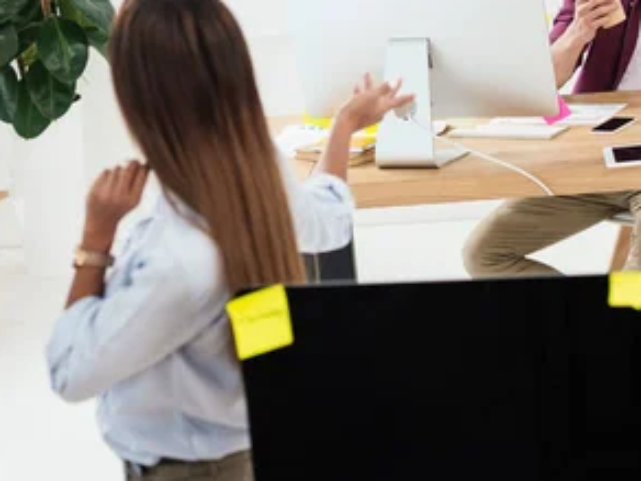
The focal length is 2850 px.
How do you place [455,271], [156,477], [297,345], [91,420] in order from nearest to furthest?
[297,345], [156,477], [91,420], [455,271]

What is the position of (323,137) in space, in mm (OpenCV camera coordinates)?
(8, -234, 6456)

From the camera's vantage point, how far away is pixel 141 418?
3692 millimetres

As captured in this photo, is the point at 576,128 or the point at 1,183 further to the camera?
the point at 1,183

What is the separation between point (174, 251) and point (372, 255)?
5.86 metres

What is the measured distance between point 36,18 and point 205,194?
515 cm

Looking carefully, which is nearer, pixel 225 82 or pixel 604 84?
pixel 225 82

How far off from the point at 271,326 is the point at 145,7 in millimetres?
631

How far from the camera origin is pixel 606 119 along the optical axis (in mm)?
6406

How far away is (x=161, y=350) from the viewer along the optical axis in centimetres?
351

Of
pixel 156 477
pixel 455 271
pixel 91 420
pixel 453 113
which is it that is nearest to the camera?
pixel 156 477

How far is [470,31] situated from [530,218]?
101 cm

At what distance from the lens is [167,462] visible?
3.72 metres

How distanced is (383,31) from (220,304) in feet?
8.22

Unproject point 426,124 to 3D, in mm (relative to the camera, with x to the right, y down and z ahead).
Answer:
(223, -244, 5965)

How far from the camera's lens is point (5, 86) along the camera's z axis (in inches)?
334

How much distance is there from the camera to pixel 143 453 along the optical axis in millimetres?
3715

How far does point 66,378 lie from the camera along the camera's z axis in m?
3.53

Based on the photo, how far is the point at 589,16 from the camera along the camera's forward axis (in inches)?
257

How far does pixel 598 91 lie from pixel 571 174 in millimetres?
1436

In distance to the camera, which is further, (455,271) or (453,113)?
(455,271)

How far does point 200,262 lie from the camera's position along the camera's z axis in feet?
11.3

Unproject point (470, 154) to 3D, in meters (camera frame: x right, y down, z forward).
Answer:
(0.32, -0.18, 6.13)
